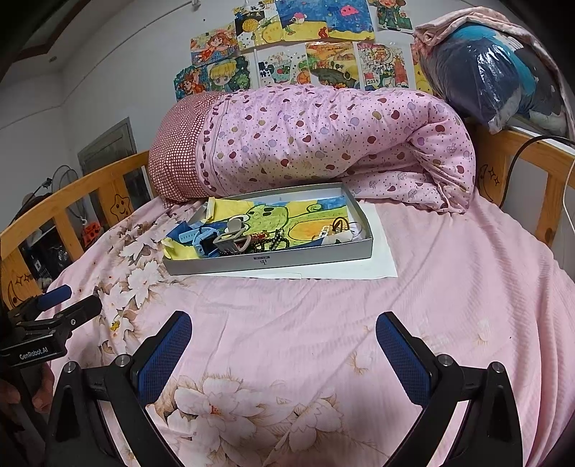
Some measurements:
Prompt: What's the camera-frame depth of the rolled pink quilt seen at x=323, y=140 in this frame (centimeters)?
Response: about 40.7 centimeters

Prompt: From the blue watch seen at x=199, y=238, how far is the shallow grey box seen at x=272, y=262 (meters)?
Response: about 0.141 meters

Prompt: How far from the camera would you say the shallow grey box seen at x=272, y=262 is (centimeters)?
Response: about 32.6 centimeters

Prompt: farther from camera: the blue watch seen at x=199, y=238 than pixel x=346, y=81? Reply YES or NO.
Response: NO

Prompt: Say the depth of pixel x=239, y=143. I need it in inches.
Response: about 19.2 inches

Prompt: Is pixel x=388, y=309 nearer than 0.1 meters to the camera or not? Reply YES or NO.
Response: NO

